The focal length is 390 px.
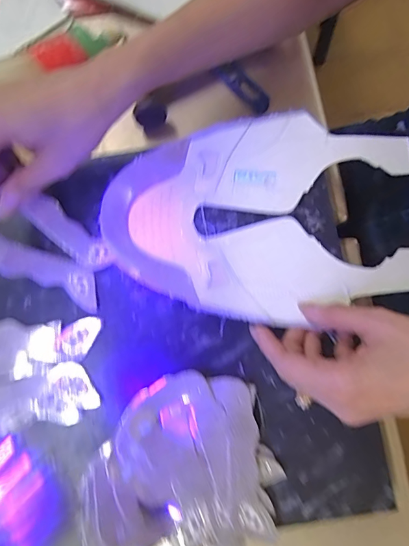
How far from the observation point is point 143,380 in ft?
1.001

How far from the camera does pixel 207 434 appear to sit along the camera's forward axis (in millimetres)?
285

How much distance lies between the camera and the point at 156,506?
276mm

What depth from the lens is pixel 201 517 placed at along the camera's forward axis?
27.6cm

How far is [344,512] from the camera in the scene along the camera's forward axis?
286 mm

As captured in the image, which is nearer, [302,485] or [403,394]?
[403,394]

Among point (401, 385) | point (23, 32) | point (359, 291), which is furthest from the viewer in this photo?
point (23, 32)

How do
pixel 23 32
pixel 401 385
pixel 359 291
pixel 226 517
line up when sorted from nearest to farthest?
pixel 401 385 < pixel 226 517 < pixel 359 291 < pixel 23 32

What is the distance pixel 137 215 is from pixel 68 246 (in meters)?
0.061

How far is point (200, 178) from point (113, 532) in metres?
0.260

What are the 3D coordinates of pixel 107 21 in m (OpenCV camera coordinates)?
(-0.099, -0.257, 0.391)

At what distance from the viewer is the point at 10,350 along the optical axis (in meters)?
0.313

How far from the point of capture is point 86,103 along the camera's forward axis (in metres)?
0.260

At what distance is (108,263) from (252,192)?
0.435ft

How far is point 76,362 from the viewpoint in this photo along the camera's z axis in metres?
0.309

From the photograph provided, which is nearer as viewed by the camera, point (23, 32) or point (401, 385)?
point (401, 385)

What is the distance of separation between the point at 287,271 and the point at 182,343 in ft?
0.326

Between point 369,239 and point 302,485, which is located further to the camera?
point 369,239

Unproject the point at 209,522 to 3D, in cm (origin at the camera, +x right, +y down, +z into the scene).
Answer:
(0.3, 16.7, 27.4)

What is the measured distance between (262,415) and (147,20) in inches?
15.04

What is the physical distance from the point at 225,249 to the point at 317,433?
0.503 ft

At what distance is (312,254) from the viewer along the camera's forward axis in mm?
314

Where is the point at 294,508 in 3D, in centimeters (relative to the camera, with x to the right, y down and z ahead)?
(6.4, 16.6, 28.7)
